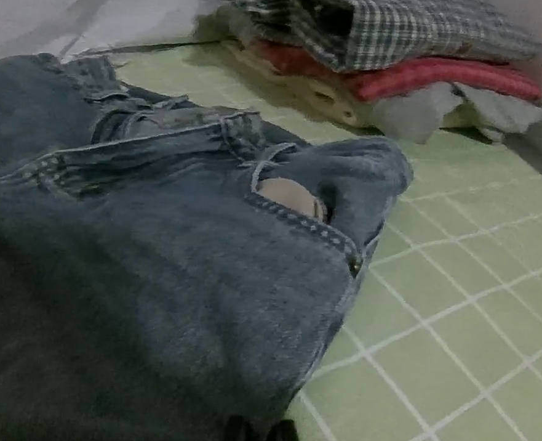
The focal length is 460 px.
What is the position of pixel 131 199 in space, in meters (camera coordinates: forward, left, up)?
(0.235, 0.073, 0.013)

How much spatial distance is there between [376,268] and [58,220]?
0.158 m

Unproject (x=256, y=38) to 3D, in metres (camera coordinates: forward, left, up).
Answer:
(0.448, 0.013, 0.188)

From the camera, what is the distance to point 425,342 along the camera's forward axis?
199 mm

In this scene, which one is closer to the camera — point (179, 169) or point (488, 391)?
point (488, 391)

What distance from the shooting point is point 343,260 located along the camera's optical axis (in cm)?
19.8

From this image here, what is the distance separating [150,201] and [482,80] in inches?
11.82

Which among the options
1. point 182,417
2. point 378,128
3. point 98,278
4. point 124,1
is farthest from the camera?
point 124,1

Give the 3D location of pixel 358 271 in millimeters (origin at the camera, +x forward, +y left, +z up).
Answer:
(205, -40, -23)

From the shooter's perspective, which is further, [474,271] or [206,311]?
[474,271]

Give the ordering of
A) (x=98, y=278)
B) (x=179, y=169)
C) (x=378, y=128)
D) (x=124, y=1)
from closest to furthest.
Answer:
(x=98, y=278) → (x=179, y=169) → (x=378, y=128) → (x=124, y=1)

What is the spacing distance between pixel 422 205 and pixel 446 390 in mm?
153

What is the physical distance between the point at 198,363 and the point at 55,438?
0.185ft

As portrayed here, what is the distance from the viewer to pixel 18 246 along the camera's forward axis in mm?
174

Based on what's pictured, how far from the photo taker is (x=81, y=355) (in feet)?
0.486

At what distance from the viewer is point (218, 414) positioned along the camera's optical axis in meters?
0.134

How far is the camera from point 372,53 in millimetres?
308

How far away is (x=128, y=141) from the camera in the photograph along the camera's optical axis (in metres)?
0.260

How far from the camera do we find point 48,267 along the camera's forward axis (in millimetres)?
171

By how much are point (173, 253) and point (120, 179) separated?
84 mm

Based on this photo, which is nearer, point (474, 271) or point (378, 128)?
point (474, 271)

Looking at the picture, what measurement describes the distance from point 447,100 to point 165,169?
0.751 ft

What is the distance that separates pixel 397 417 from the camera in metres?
0.162
